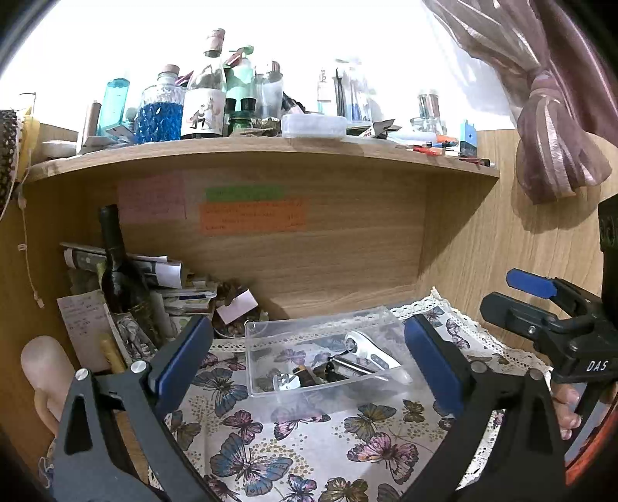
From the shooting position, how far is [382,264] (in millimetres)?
560

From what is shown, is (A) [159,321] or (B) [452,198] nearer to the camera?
(A) [159,321]

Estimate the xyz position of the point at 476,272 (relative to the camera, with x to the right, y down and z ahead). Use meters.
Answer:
(0.353, 0.048, 0.409)

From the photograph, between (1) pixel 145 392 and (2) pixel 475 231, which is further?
(2) pixel 475 231

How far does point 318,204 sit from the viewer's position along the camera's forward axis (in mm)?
473

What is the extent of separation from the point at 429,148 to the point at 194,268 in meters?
0.461

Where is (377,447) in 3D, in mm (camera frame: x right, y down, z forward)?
(86, 250, 213)

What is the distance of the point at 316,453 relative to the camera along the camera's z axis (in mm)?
210

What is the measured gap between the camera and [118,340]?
0.263 meters

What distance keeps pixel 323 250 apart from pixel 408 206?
238mm

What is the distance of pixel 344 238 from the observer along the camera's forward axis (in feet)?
1.678

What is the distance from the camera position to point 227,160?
0.292m

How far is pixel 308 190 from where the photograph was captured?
45.8 centimetres

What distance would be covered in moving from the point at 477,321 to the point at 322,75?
1.947 feet

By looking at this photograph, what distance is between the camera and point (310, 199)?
0.465 m

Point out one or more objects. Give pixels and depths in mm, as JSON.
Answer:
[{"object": "butterfly cloth", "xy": [270, 436], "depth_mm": 230}]

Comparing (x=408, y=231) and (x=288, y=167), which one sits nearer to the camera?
(x=288, y=167)

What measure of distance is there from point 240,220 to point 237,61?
11.73 inches
